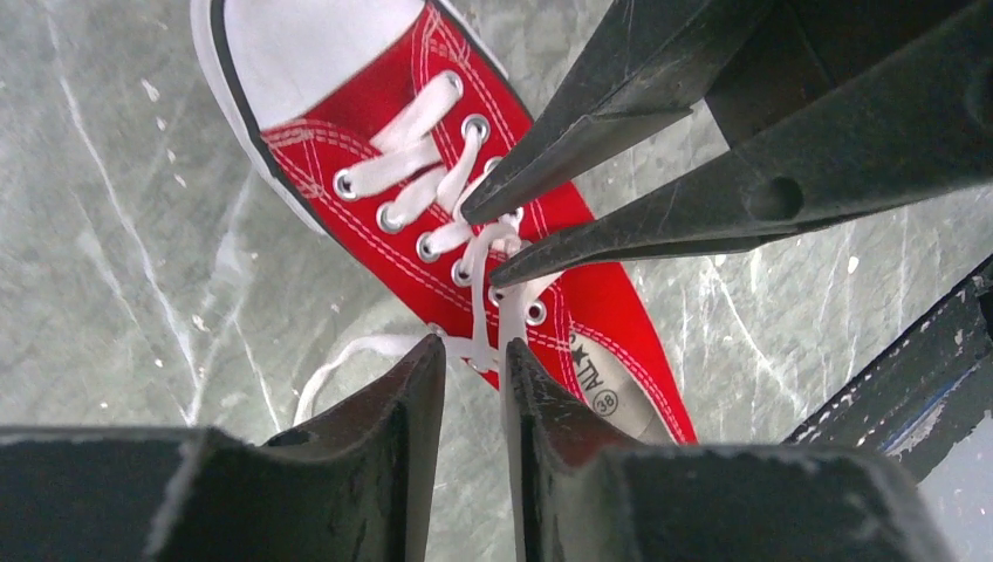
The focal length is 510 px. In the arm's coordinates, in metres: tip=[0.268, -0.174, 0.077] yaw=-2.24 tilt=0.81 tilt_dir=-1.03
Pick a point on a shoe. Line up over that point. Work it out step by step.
Shoe: pixel (374, 110)
Going straight down, the gripper lands at: (450, 323)
Offset right in the picture ≈ -0.024 m
Offset up in the picture ≈ 0.069 m
Picture right, in the arm's axes = (cos(yaw), sin(yaw)) = (cos(-2.24), sin(-2.24)) = (-0.620, -0.784)
Picture up, in the arm's axes = (-sin(yaw), cos(yaw)) = (0.784, -0.620)
Move = offset right × picture right + offset up × picture up = -0.024 × (-0.620, -0.784) + 0.069 × (0.784, -0.620) = (0.069, -0.024) m
Target = tip + move = (0.268, -0.174) + (0.069, -0.024) = (0.337, -0.198) m
Distance to move = √(0.069² + (-0.024)²) = 0.073 m
Lined up to begin with (within 0.02 m)? 0.073 ≥ 0.02, so no
